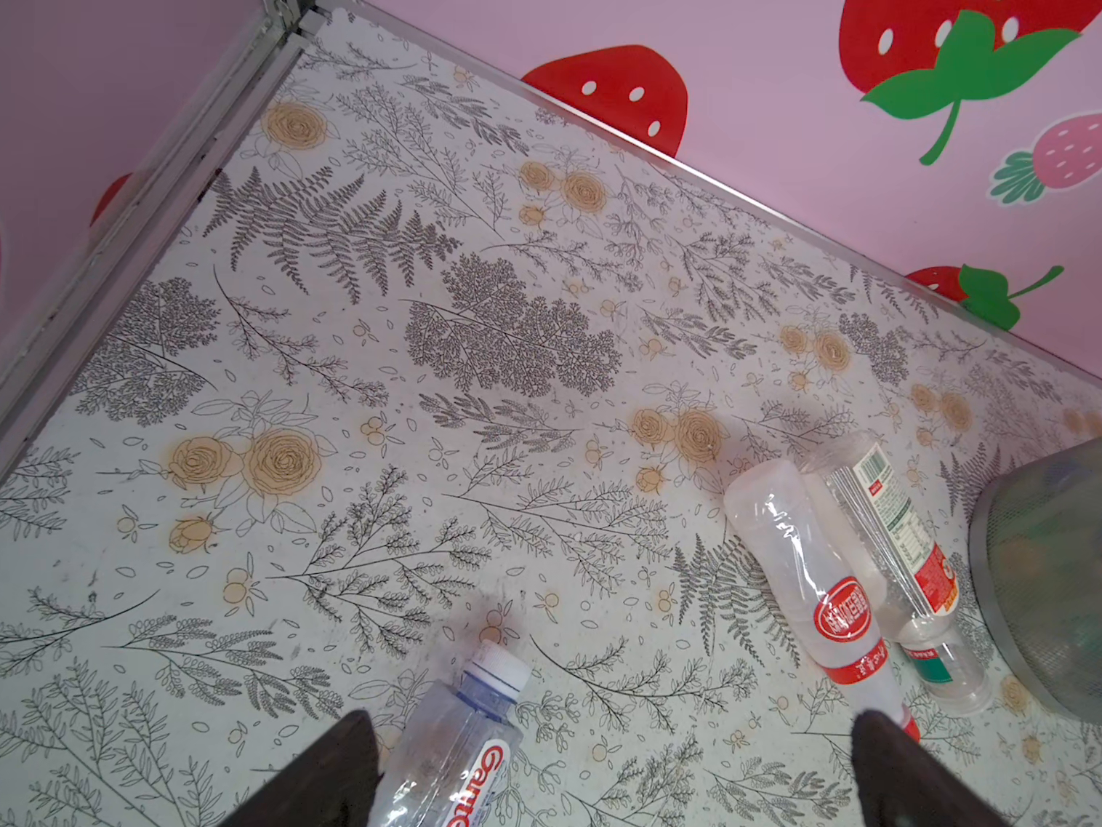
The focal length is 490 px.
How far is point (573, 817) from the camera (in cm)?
28.5
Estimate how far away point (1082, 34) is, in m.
0.348
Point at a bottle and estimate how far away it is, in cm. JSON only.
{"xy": [457, 743], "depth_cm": 23.7}
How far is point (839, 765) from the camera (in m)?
0.343
